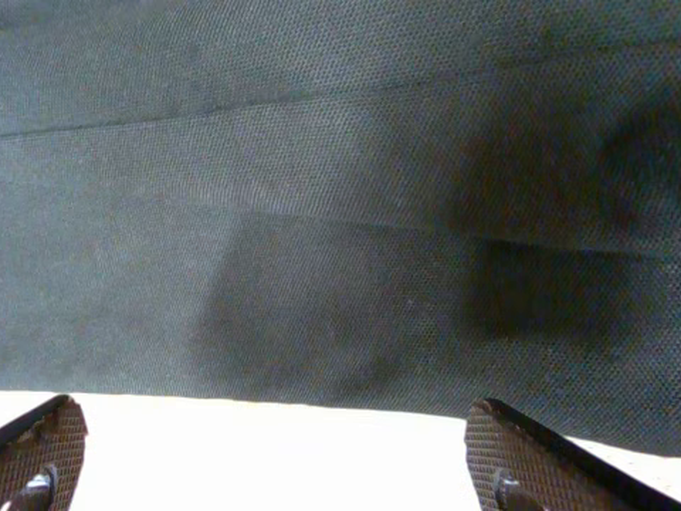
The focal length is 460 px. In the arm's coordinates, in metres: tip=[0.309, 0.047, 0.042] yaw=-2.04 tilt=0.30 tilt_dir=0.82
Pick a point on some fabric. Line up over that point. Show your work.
Fabric: at (371, 205)
Spot straight below the gripper: (321, 313)
Error right in the image ~ 0.012 m
Error up in the image ~ 0.035 m
Image right, in the arm's axes = (cos(yaw), sin(yaw)) = (cos(-2.04), sin(-2.04)) = (-0.452, -0.892)
Image up, in the arm's axes = (-sin(yaw), cos(yaw)) = (0.892, -0.452)
Move = error right * image right + error up * image up = 0.012 * (-0.452, -0.892) + 0.035 * (0.892, -0.452) = (0.026, -0.027) m
Target = tip + move = (0.309, 0.047) + (0.026, -0.027) = (0.335, 0.020) m
Distance to move = sqrt(0.026**2 + (-0.027)**2) = 0.037 m
Lined up before the move (within 0.02 m)? 0.037 >= 0.02, so no
